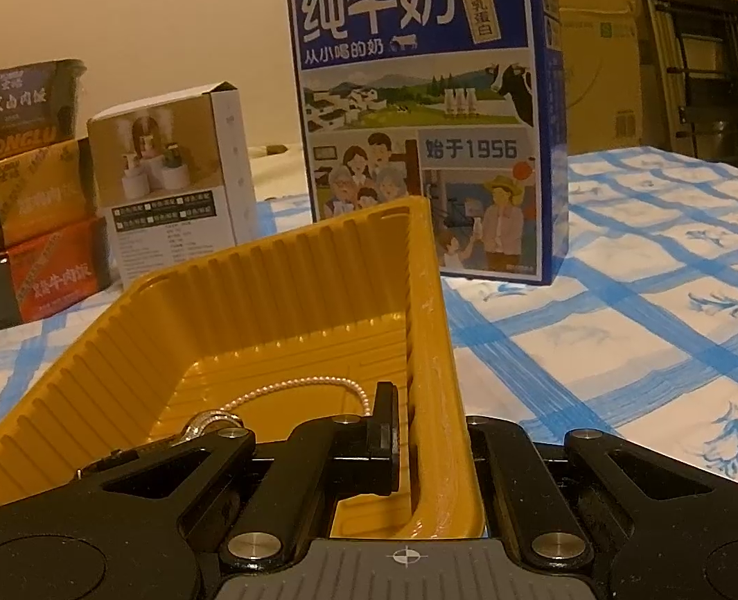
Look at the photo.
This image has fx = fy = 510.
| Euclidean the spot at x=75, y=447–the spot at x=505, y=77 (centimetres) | 36.2 |
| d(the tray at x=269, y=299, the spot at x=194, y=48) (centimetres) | 109.0 |
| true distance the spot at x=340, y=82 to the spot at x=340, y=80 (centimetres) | 0.2 |
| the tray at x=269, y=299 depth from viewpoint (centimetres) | 29.6 |
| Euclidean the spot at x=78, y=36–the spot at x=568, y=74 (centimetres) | 113.6 |
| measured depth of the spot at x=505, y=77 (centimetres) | 35.2 |
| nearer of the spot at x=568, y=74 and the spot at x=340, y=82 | spot at x=340, y=82 |
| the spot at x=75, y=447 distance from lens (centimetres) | 19.1 |
